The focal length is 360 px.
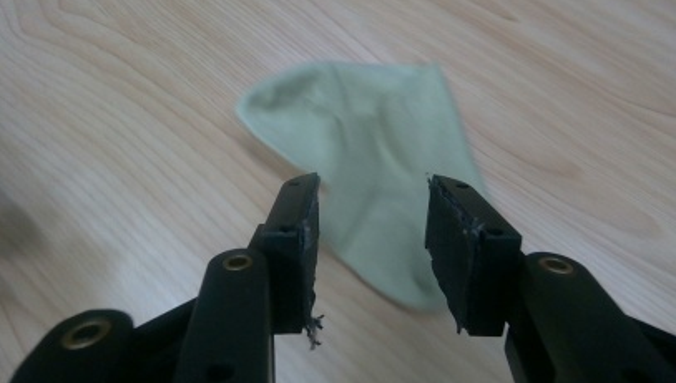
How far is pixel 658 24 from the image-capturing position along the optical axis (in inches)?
7.89

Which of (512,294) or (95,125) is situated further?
(95,125)

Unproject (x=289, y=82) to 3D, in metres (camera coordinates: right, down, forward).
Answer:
(-0.026, -0.059, 0.193)

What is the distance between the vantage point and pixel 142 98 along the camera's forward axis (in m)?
0.195

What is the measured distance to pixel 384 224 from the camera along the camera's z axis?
16.4 cm

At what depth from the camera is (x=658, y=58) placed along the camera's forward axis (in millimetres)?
194

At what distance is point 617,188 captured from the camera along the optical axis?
17.3 centimetres

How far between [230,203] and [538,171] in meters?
0.152

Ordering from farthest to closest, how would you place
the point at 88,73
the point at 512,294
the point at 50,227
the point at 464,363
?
the point at 88,73 > the point at 50,227 > the point at 464,363 > the point at 512,294

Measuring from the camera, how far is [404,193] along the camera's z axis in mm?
174

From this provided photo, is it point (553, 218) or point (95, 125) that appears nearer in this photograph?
point (553, 218)

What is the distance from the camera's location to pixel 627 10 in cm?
20.4

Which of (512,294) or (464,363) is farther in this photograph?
(464,363)

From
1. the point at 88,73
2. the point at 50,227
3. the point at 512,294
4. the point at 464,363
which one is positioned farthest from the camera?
the point at 88,73

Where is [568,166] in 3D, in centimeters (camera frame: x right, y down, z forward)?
(11.4, -1.2, 17.7)

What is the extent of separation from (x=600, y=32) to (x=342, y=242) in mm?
187

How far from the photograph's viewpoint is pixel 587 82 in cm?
19.1

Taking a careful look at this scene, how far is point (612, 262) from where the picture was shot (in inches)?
6.42

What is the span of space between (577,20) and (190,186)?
0.231 meters

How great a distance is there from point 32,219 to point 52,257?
0.078 ft

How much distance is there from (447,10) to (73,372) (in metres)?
0.227

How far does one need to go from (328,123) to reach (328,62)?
3.8 centimetres

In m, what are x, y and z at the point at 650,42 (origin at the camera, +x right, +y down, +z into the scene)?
(0.172, -0.082, 0.197)
